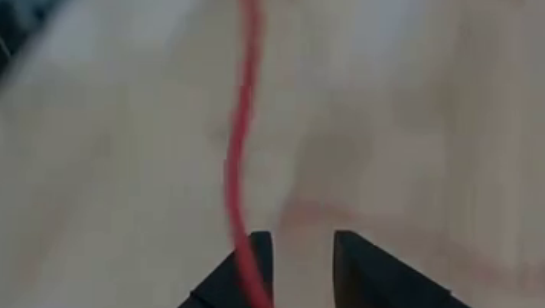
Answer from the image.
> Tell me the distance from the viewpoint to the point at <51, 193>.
313 millimetres
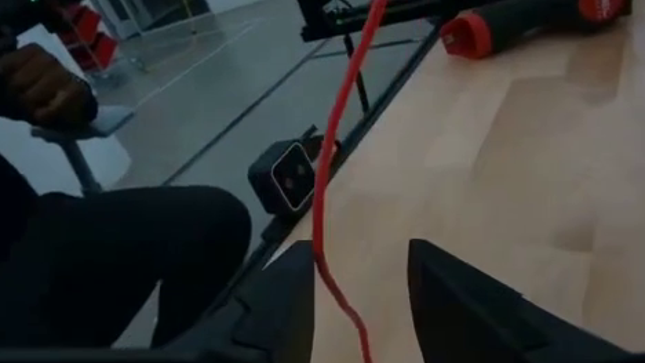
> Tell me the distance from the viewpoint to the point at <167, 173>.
2505 millimetres
